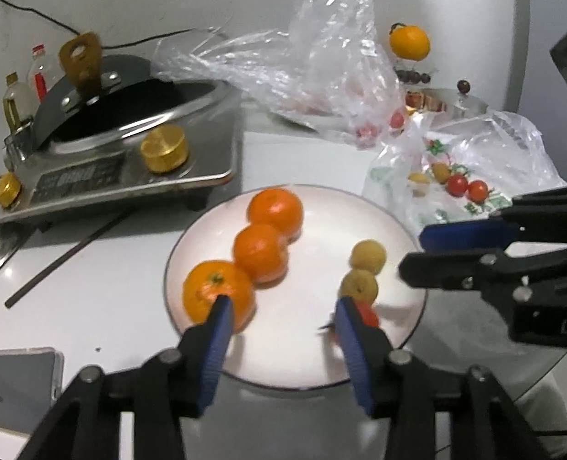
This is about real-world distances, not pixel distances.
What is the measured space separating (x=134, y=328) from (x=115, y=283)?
5.6 cm

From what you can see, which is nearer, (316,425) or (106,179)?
(316,425)

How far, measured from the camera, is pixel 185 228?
0.264 metres

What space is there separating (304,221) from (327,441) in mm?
177

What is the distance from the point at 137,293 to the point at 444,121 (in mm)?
406

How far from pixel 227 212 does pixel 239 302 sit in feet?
0.325

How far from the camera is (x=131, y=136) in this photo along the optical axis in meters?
0.256

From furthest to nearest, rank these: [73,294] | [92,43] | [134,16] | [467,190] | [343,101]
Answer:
[134,16] → [343,101] → [467,190] → [73,294] → [92,43]

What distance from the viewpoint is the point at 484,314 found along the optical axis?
0.543ft

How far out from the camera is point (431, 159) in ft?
1.052

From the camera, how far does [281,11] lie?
1.641 ft

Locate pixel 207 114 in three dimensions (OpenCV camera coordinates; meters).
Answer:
(-0.084, -0.129, 0.284)

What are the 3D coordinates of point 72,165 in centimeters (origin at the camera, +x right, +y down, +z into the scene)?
(-22.4, -7.0, 23.0)

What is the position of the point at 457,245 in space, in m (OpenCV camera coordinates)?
(0.097, 0.008, 0.134)

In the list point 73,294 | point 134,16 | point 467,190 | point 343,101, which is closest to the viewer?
point 73,294

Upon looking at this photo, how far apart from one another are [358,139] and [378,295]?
0.279 meters

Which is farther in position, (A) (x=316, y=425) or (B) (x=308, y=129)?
(B) (x=308, y=129)

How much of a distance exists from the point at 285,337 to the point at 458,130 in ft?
1.135

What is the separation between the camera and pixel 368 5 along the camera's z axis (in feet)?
1.053

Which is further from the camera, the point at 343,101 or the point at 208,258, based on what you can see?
the point at 343,101

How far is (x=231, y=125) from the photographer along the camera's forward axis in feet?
0.824

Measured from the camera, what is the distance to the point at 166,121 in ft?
0.904

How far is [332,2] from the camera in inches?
11.66
